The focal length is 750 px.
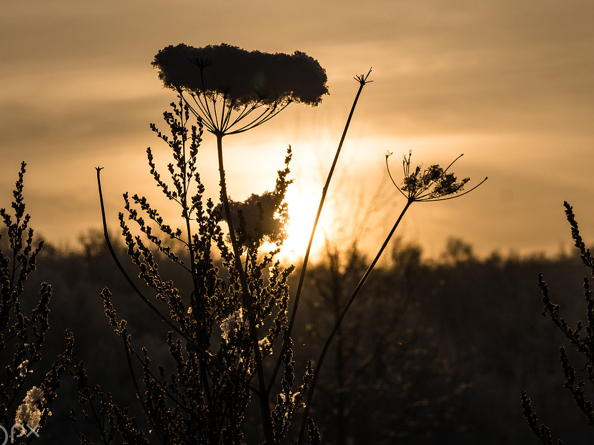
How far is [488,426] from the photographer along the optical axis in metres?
26.1

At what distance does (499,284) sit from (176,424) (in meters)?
49.2

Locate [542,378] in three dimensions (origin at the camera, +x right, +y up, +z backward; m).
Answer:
(10.09, -6.41, -30.71)

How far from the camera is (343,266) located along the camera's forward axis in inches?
688

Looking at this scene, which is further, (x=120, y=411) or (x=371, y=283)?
(x=371, y=283)

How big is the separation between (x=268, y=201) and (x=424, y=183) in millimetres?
848

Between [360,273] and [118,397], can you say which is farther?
[118,397]

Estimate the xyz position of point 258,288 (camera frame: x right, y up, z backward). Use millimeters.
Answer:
(-208, -356, -4153)

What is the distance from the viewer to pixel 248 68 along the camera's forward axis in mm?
3830

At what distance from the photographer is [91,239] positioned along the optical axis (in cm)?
3936

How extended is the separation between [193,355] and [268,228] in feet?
2.68

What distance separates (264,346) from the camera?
431 centimetres

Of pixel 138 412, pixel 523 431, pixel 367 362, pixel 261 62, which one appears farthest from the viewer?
pixel 523 431

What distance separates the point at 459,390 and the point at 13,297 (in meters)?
19.6

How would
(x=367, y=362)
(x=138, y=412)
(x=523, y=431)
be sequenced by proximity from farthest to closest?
(x=523, y=431) > (x=138, y=412) > (x=367, y=362)

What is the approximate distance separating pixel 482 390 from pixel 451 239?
123 feet

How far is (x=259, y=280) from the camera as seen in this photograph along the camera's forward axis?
417 cm

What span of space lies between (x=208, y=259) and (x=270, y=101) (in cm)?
96

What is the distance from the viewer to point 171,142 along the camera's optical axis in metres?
4.19

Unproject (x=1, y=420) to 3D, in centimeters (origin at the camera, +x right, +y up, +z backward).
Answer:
(-168, -113, -452)

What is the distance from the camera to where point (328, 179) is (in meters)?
3.37

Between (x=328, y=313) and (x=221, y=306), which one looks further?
(x=328, y=313)

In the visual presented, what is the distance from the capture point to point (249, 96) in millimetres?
3866
